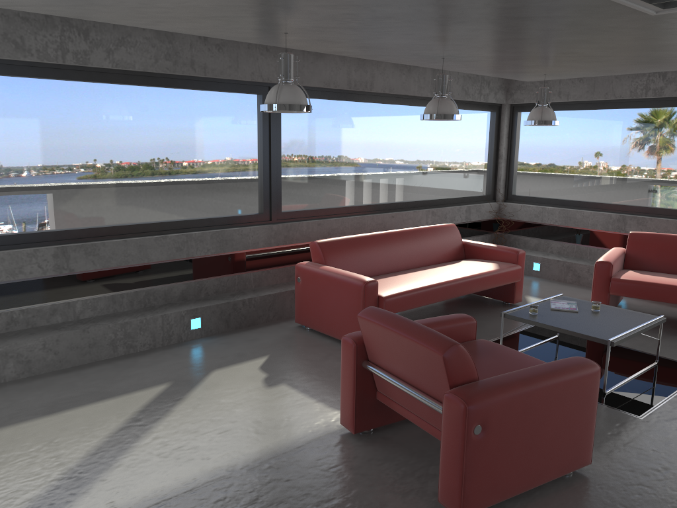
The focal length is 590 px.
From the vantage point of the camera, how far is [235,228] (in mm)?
6095

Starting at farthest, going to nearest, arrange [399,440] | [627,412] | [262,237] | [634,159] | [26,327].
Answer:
[634,159] > [262,237] > [26,327] > [627,412] > [399,440]

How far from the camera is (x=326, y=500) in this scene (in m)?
3.11

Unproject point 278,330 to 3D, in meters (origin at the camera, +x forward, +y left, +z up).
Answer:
(5.88, 0.60, -0.77)

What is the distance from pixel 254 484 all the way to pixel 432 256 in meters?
4.11

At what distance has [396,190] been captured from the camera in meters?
7.78

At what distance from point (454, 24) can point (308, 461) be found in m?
2.94

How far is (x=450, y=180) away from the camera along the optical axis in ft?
27.9

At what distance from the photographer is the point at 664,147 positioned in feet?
24.4

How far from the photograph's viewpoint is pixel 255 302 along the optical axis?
5990 mm

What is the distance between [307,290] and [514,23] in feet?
10.0

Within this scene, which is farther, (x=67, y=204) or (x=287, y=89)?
(x=67, y=204)

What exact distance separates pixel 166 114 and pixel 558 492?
4.52 metres

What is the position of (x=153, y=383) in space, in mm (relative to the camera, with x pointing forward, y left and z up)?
(4555, 1441, -1009)

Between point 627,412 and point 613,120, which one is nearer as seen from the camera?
point 627,412

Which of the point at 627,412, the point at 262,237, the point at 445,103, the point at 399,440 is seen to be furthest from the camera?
the point at 262,237

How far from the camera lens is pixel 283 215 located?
6.57m

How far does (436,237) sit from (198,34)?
12.1 ft

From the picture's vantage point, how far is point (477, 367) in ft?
11.9

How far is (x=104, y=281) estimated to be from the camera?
17.2 ft

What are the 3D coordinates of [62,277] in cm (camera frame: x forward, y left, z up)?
(502, 236, -20)

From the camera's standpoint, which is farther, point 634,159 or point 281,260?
point 634,159

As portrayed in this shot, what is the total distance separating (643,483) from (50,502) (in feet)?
10.6
